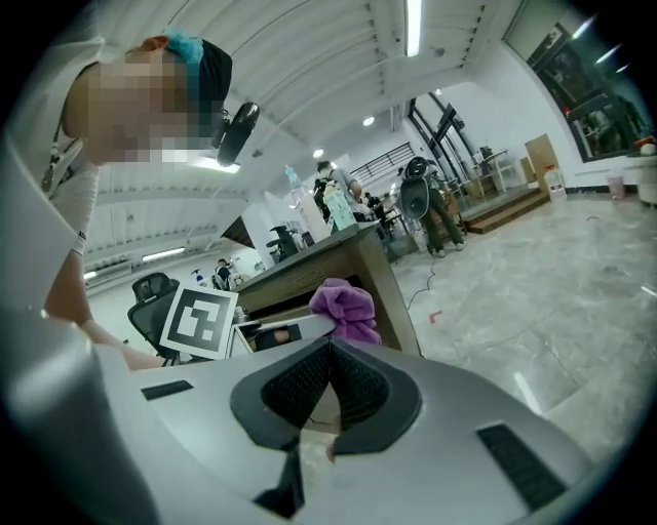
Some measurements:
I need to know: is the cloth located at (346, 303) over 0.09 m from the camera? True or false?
True
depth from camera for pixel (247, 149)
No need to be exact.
Seen from the camera, pixel (247, 149) lies at a depth of 2.1 m.
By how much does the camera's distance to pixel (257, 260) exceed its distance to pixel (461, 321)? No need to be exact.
Along the viewing axis, pixel (257, 260) lies beyond pixel (461, 321) by 3.5 m.
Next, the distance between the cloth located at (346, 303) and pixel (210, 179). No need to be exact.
In the real scene, the cloth located at (346, 303) and pixel (210, 179) are separated by 3.4 m, point to point.
